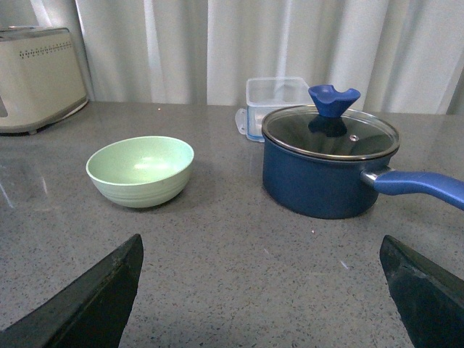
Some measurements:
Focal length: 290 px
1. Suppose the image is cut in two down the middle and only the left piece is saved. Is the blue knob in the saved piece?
no
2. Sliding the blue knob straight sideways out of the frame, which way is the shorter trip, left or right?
right
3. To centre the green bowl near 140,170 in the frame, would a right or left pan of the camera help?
left
